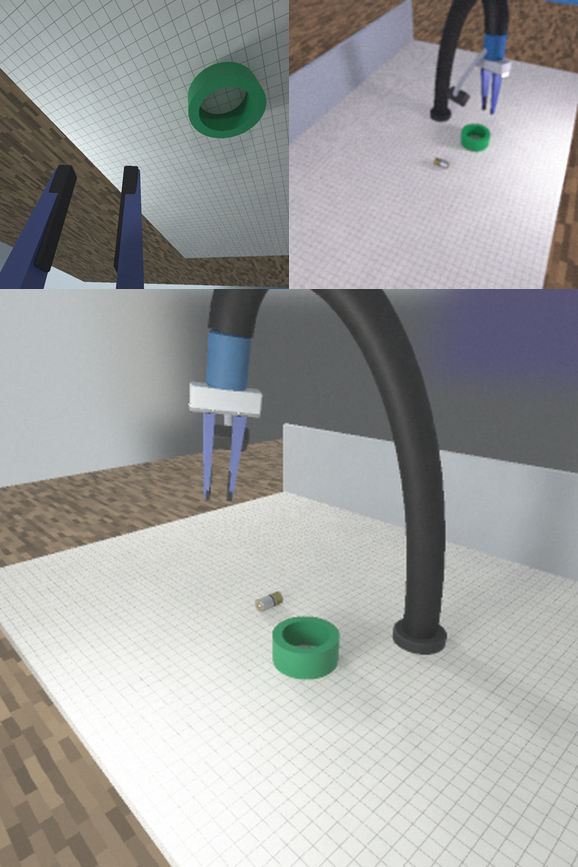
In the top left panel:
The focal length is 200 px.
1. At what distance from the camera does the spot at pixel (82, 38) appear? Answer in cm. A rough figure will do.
It's roughly 30 centimetres from the lens.
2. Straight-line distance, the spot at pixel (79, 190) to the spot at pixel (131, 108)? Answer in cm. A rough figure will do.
Best guess: 196 centimetres.
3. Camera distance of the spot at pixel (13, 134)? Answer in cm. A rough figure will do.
I'd estimate 168 centimetres.
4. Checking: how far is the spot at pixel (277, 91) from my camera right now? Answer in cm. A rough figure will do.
Its depth is about 31 centimetres.
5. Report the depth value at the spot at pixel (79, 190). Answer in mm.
It's 2135 millimetres away.
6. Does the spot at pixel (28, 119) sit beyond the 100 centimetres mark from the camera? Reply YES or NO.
YES.
